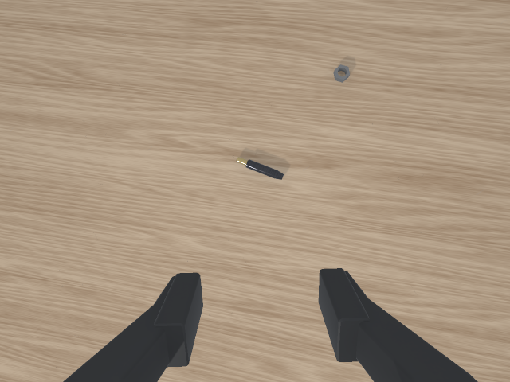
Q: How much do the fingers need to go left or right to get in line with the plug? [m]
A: right by 0.004
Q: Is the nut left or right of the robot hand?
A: right
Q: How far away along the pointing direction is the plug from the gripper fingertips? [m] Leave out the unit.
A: 0.178
